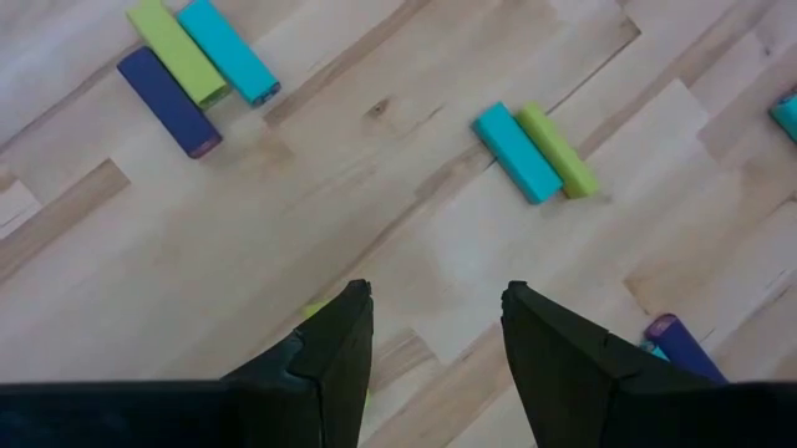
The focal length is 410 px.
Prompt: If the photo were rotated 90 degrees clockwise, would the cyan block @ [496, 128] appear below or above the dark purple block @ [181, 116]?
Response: Below.

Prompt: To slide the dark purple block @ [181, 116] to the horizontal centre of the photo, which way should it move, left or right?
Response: Right.

